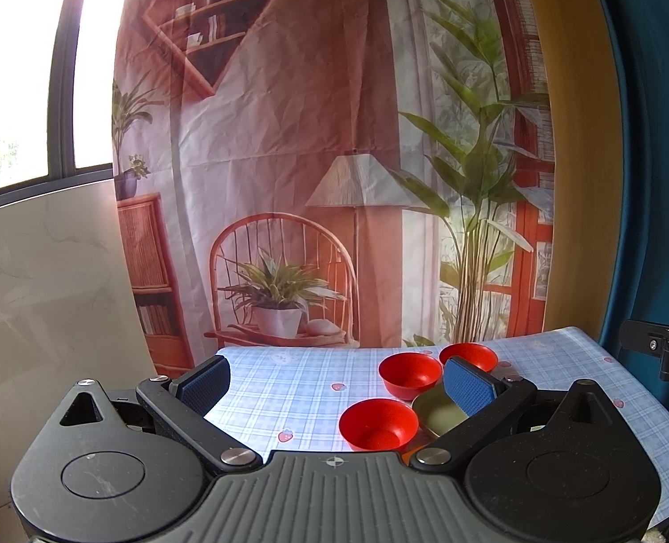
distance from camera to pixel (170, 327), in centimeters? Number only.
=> 89.4
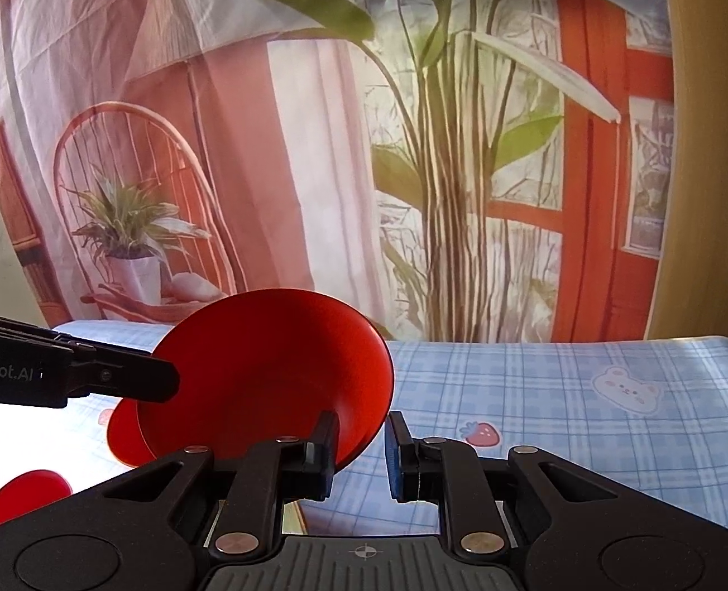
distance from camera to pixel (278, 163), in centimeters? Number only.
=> 45.4
